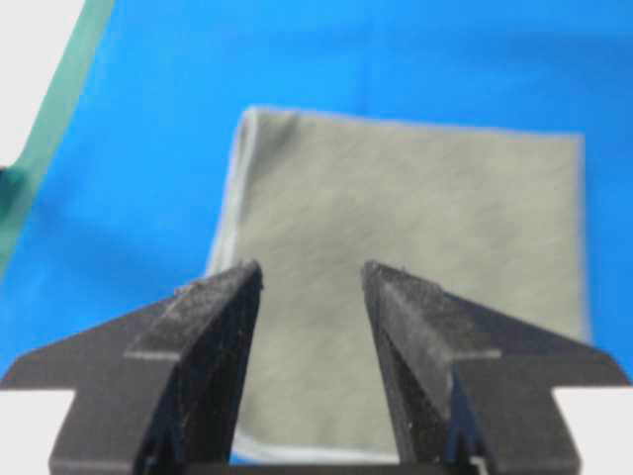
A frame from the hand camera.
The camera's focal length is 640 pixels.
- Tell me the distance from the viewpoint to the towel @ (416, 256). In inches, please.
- Roughly 16.9 inches from the viewpoint.
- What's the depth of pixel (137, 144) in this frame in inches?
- Maybe 18.4 inches.
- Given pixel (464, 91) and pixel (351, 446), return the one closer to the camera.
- Pixel (351, 446) is in front.
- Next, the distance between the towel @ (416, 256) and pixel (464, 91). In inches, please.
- My estimate is 5.7 inches.
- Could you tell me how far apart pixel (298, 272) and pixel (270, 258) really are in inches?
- The distance is about 0.8 inches.
